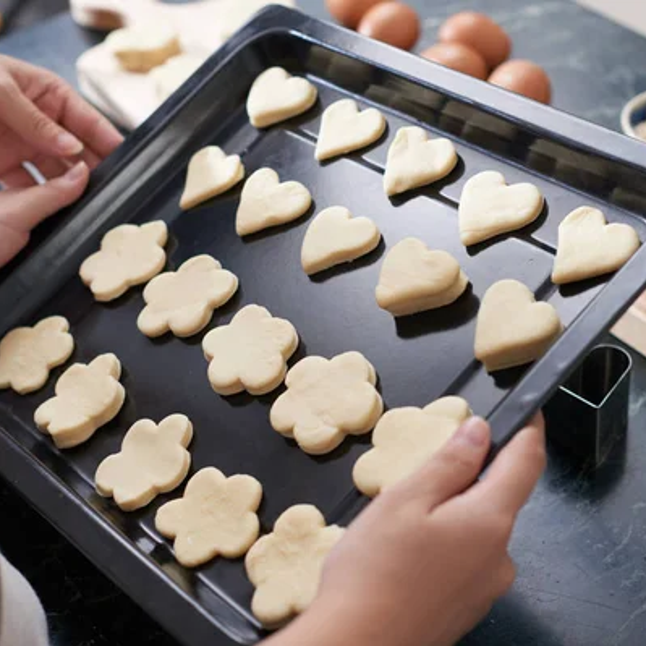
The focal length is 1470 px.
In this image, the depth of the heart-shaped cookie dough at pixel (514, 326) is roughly 0.80 m.
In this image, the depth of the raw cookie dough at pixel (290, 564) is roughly 0.77 m.
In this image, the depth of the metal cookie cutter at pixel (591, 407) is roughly 0.85 m.
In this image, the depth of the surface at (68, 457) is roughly 0.87 m.
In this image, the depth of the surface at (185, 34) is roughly 1.27 m.
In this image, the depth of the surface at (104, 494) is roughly 0.84 m.
